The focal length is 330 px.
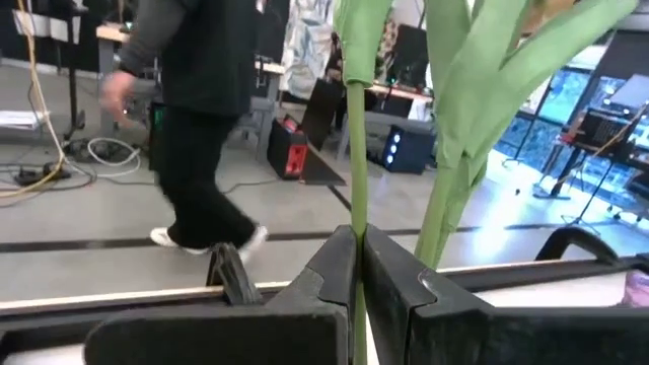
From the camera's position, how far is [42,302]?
221mm

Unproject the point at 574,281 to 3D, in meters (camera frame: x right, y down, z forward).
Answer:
(0.364, 0.141, 0.479)

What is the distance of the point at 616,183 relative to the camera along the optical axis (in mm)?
3838

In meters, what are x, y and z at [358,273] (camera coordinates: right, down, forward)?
(0.008, 0.023, 0.086)

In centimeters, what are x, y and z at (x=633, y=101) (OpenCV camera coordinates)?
(329.0, -90.3, 350.2)

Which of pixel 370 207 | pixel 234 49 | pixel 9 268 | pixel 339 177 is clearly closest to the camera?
pixel 234 49

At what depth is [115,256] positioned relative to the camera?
146.3 cm

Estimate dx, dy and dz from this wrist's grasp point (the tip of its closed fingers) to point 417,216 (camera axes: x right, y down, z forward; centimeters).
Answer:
(71.2, 22.9, 254.5)

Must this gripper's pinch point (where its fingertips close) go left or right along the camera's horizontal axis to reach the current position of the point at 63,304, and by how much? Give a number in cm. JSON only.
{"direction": "left", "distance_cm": 19.1}

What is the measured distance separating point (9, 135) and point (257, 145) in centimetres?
168.7

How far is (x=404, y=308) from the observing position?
62mm

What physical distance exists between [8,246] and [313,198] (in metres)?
1.676

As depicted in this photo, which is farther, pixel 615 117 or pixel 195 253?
pixel 615 117

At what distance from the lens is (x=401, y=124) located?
135.19 inches

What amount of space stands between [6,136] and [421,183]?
338.6cm

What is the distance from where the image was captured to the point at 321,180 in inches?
110.73

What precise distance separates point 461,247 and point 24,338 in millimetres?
2513

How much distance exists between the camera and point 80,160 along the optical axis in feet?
6.995

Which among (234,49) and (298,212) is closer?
(234,49)

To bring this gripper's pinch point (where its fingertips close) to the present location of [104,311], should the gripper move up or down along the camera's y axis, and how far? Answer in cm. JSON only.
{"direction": "down", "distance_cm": 6.9}

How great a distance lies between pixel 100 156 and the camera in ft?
7.171

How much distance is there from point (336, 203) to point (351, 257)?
2.424 metres

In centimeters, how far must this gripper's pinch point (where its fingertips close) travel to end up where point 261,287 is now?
20.9

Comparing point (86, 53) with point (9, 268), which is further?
point (86, 53)

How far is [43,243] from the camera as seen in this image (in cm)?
143.0

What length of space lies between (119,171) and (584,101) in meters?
5.288

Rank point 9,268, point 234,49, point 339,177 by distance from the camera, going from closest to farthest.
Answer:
point 234,49 → point 9,268 → point 339,177
